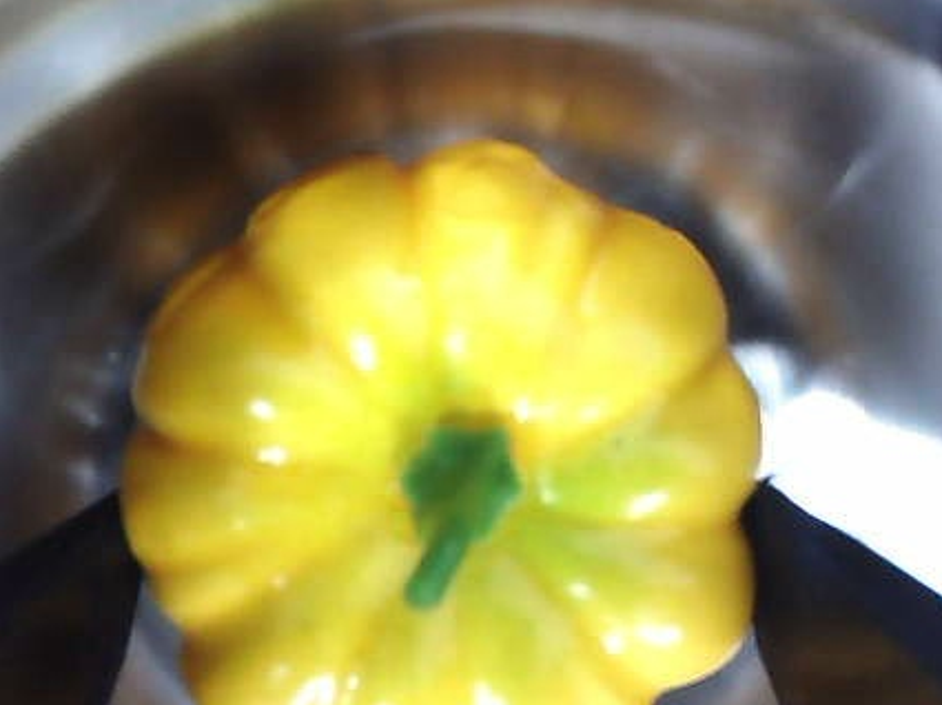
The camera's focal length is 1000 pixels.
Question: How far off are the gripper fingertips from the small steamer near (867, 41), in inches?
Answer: 3.0 in

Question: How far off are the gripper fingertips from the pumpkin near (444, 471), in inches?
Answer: 1.0 in

